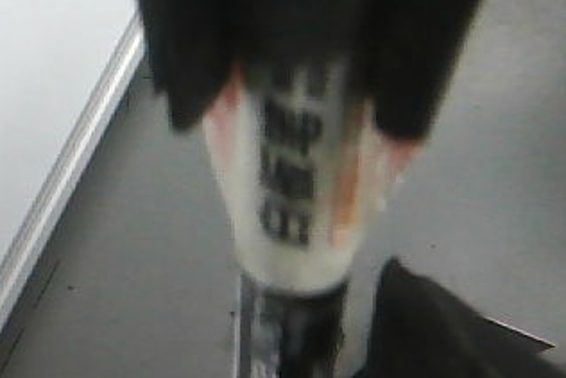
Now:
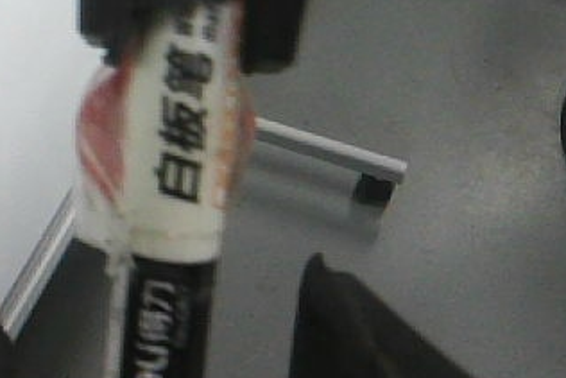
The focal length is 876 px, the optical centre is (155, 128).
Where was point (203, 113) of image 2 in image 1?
moved
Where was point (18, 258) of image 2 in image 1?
[23, 210]
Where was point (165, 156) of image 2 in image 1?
moved
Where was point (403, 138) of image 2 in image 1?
hidden
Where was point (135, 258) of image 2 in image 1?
moved
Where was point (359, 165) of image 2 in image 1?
hidden
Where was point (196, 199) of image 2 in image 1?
moved
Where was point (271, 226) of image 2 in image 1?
hidden
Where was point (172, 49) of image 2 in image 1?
moved
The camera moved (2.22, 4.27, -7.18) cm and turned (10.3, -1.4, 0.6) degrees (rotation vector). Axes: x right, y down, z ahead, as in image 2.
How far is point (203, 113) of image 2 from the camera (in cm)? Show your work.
Same point in image 1: it moved, so can't triangulate
Depth by eye ≈ 11.3 cm
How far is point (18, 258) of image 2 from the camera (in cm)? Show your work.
Same point in image 1: (23, 210)
Lens distortion: small
Without the rotation = (23, 210) rotated by (-10.3, 1.4, -0.6) degrees = (42, 374)
Shift in y = 374 − 258 = 116 px
Pixels from centre = 374 − 128 = 246 px
Depth = (focal length × move down − pixels from centre × move ahead) ÷ shift = (876 × 4.27 − 246 × (-7.18)) ÷ 116 = (3740.52 − (-1766.28)) ÷ 116 = 5506.8 ÷ 116 = 47.5 cm
